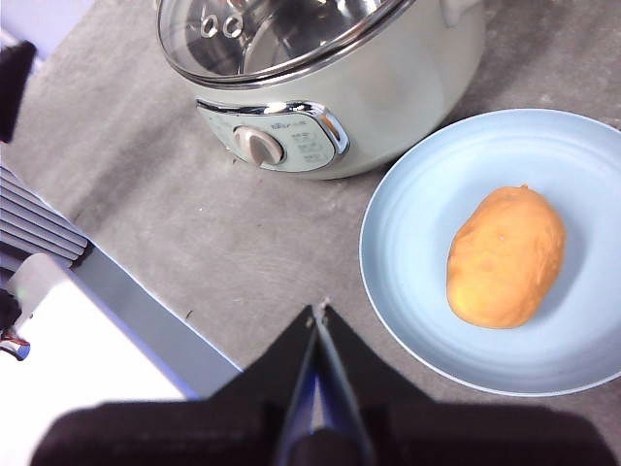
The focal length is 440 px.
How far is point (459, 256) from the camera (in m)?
0.263
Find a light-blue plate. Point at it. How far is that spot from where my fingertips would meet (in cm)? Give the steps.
Where the fingertips would meet: at (317, 316), depth ≈ 13.4 cm
Light-blue plate: at (566, 154), depth ≈ 31.1 cm
Forward = object depth - fingertip depth = 31.1 - 13.4 = 17.7 cm
Right of the fingertips ≈ 17.6 cm
Down from the fingertips ≈ -8.0 cm
Total distance = √(forward² + right² + down²) = √(17.7² + 17.6² + (-8.0)²) = 26.2 cm
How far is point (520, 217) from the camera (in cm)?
25.4
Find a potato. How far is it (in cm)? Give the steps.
Pixel: (506, 256)
Opposite edges: (466, 321), (542, 197)
Span in pixels = √((542 - 466)² + (321 - 197)²) = 145 px
True span ≈ 8.8 cm
Distance from the camera = focal length × true span / span in pixels = 440 × 8.8 / 145 = 26.7 cm
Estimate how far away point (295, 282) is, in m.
0.360
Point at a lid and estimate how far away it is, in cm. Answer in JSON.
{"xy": [210, 31], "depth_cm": 37.8}
